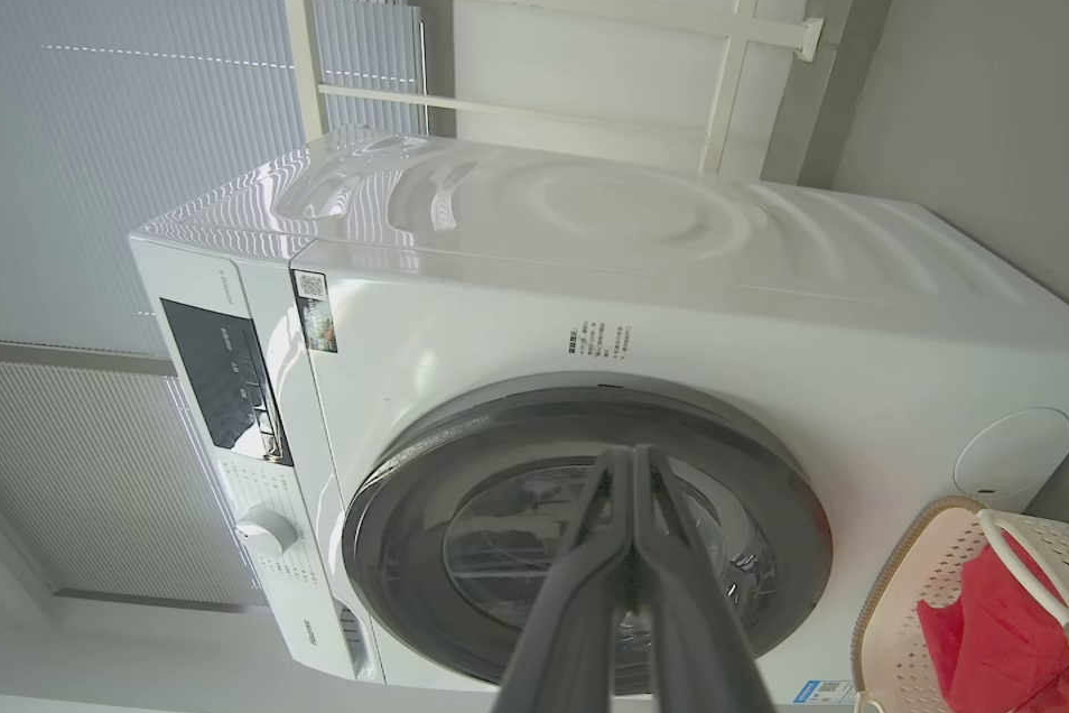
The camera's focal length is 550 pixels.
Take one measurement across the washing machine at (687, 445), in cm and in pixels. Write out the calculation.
Real size ≈ 77.0 cm
Opposite edges: (182, 382), (1038, 489)
Size in pixels = √((1038 − 182)² + (489 − 382)²) = 863 px
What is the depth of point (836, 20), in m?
0.987
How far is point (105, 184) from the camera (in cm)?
123.1
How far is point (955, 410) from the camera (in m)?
0.446
